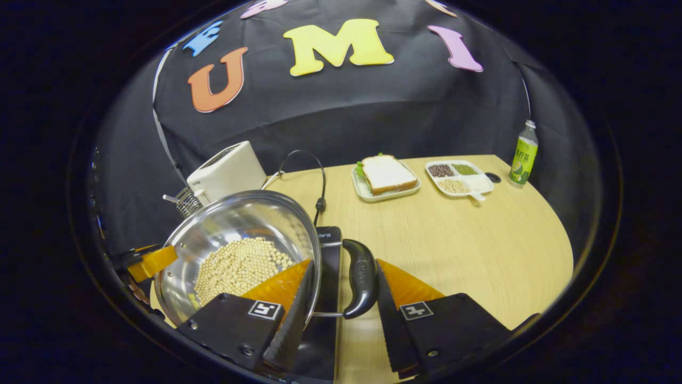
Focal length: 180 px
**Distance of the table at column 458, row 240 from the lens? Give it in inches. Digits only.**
9

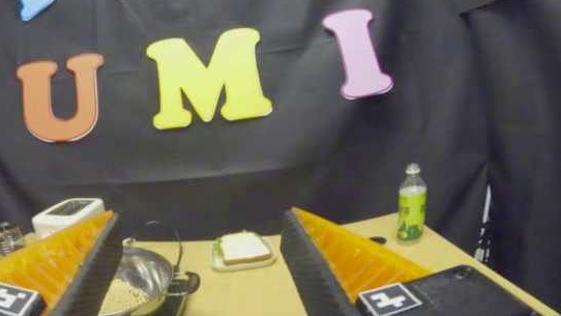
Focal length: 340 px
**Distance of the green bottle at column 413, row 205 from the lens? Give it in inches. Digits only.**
27

